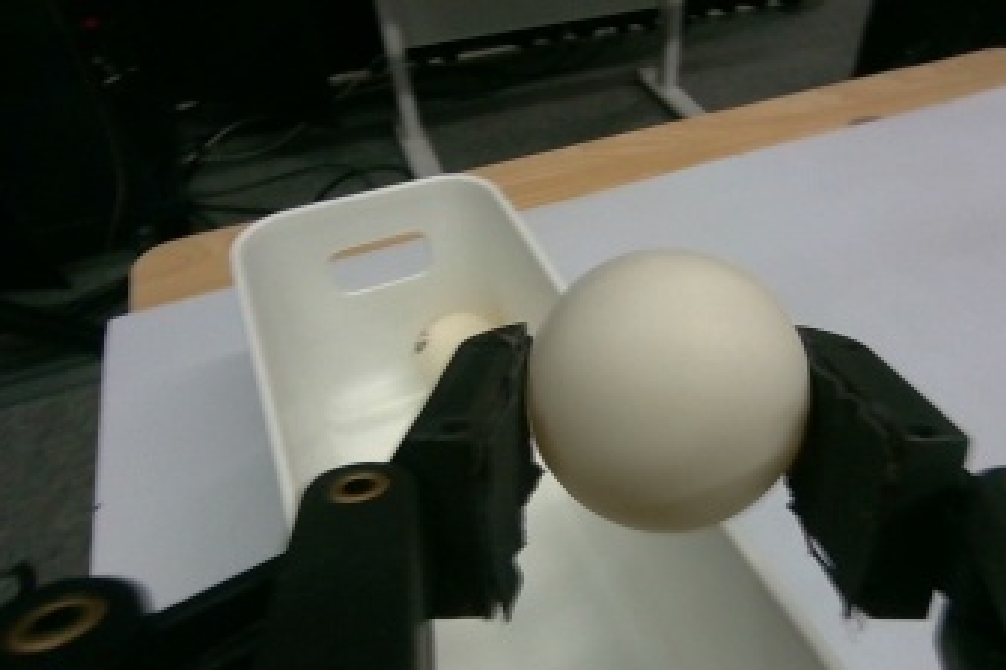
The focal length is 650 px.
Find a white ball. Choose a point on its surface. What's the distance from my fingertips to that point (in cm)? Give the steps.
Where the fingertips would meet: at (653, 400), depth ≈ 11.4 cm
White ball: at (671, 364), depth ≈ 8.5 cm
Forward = object depth − fingertip depth = 8.5 − 11.4 = -2.9 cm
Right of the fingertips ≈ 0.0 cm
Down from the fingertips ≈ -0.7 cm
Total distance = √(forward² + right² + down²) = √((-2.9)² + 0.0² + (-0.7)²) = 3.0 cm
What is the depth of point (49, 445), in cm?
108.6
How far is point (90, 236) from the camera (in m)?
1.310
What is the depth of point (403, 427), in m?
0.288
